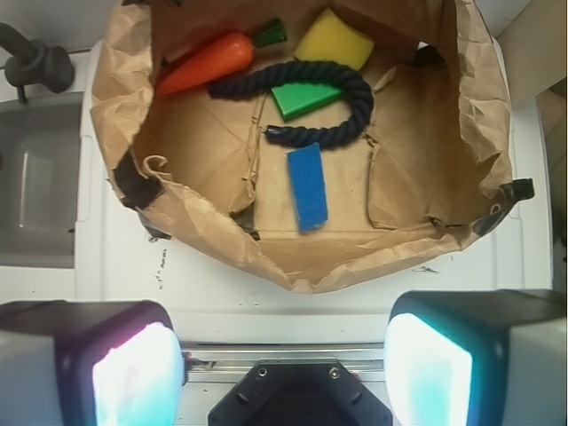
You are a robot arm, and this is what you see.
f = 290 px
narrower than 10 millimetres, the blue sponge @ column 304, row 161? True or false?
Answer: false
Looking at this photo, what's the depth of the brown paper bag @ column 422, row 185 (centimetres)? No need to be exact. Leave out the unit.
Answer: 26
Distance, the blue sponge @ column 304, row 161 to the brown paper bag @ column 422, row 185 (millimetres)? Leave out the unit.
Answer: 111
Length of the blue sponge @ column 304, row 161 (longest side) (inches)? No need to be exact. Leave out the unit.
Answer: 3
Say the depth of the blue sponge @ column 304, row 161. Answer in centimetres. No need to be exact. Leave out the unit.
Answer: 25
